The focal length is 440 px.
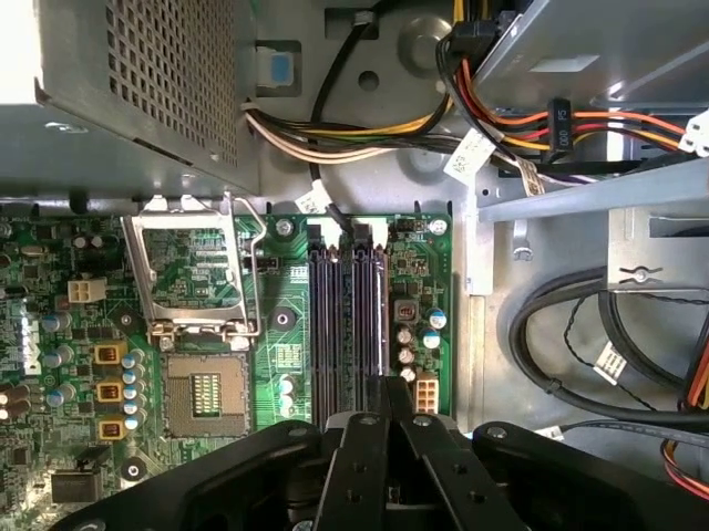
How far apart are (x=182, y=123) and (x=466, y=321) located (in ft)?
0.528

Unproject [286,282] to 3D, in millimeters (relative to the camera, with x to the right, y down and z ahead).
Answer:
(-33, 6, 208)

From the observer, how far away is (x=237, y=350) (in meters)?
0.209

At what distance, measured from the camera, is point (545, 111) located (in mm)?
191

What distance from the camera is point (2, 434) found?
0.212 m

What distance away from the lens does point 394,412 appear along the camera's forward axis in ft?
0.428

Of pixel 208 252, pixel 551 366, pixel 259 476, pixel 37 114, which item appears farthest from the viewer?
pixel 551 366

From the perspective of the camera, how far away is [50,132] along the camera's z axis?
7.9 centimetres

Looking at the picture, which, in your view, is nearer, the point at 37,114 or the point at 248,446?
the point at 37,114

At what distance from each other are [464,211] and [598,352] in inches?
4.07

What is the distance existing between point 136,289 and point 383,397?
0.134 metres

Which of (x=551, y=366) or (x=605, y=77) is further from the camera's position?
(x=551, y=366)

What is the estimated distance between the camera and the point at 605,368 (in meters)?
0.220

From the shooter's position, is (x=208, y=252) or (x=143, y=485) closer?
(x=143, y=485)

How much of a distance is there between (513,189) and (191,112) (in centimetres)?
15.0

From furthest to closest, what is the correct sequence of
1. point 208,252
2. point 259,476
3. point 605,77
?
point 208,252 → point 605,77 → point 259,476

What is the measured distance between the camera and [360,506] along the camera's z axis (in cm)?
7.6

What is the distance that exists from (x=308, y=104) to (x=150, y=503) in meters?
0.181

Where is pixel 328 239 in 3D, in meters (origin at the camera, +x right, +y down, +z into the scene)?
(-0.012, -0.014, 0.192)

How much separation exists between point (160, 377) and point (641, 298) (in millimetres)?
245

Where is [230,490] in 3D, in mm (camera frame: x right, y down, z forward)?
(-26, 46, 91)

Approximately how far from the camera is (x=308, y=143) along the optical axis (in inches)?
7.74

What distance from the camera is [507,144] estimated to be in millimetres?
178
